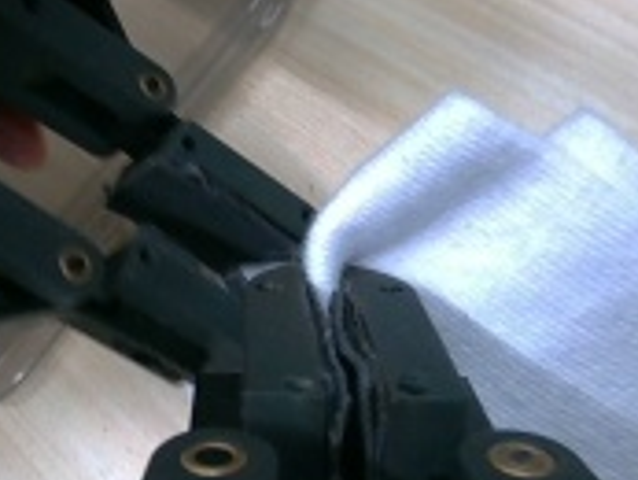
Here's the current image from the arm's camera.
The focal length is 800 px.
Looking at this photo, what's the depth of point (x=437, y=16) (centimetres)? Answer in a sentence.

Relative to the camera, point (x=437, y=16) sits at a depth of 17.7 centimetres.

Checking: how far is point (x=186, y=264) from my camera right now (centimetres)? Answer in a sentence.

Point (x=186, y=264) appears at a camera distance of 13.1 centimetres.

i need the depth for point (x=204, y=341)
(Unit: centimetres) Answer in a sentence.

Judging by eye, point (x=204, y=341) is 12.8 centimetres from the camera.

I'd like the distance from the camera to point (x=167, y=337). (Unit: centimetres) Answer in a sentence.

Point (x=167, y=337) sits 12.8 centimetres from the camera.

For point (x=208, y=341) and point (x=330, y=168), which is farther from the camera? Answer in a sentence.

Between point (x=208, y=341) and point (x=330, y=168), the more distant from the lens is point (x=330, y=168).

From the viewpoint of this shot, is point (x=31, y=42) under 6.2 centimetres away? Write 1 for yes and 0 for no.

0

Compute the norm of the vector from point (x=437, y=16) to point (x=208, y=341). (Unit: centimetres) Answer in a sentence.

The distance from point (x=437, y=16) to point (x=208, y=341) is 9.1 centimetres.

